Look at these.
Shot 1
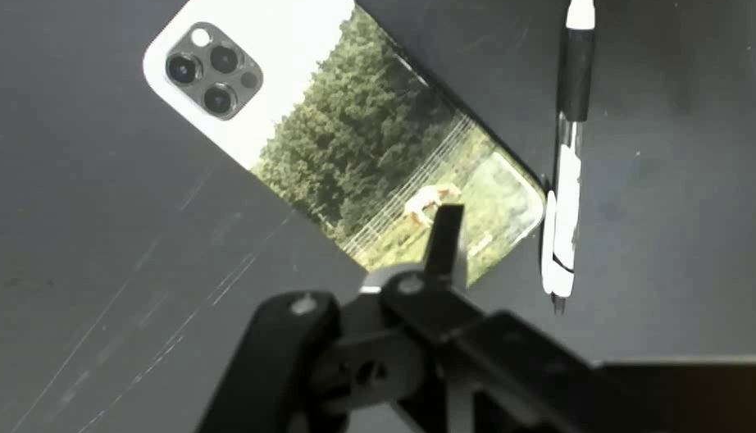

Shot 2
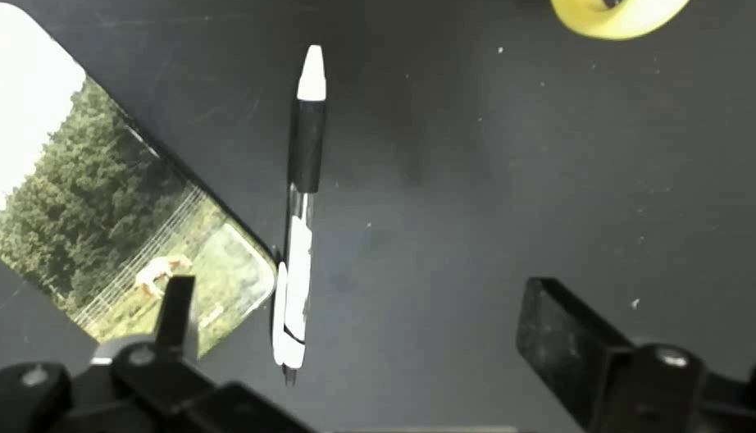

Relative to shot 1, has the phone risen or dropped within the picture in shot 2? dropped
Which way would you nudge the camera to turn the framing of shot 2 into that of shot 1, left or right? left
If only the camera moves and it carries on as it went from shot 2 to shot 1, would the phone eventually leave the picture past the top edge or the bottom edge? the top edge
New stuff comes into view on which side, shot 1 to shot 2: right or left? right
